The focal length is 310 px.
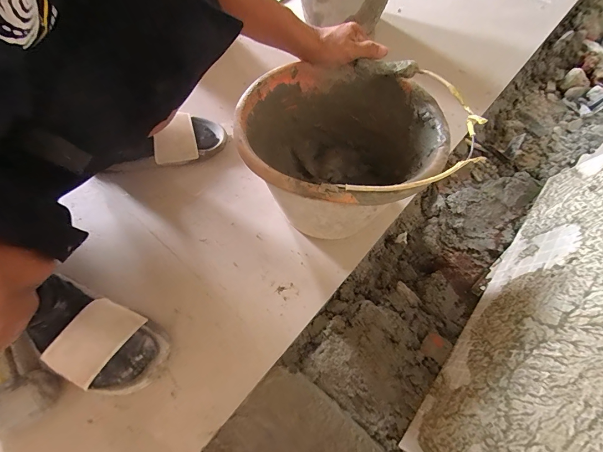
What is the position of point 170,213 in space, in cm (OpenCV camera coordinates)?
(-24.2, -2.3, 58.1)

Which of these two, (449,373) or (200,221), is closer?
(449,373)

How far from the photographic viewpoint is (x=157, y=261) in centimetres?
53.2

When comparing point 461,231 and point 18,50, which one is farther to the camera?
point 461,231

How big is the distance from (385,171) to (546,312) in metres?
0.30

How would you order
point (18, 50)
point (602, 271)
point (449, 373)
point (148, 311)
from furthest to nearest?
point (148, 311), point (449, 373), point (602, 271), point (18, 50)

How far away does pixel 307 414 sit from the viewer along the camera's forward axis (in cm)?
44.1

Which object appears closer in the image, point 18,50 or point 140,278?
point 18,50

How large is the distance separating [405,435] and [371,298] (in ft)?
0.64

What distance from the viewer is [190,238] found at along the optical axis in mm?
554

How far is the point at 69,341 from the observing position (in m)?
0.41

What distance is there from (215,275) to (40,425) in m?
0.30

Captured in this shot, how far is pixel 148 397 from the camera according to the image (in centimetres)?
44.4

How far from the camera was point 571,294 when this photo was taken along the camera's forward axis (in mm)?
386

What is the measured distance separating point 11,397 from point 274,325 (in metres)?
0.34

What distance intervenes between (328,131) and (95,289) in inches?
19.05

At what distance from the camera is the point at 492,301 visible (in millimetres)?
487

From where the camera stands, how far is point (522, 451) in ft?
0.96

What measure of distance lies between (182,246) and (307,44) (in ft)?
1.25

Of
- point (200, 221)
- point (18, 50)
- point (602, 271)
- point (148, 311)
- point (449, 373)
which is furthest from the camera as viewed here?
point (200, 221)

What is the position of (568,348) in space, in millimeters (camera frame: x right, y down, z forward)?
(284, 131, 333)

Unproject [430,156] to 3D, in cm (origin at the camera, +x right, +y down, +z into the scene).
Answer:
(17.7, -9.6, 43.0)

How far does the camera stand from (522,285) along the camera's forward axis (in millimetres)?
465
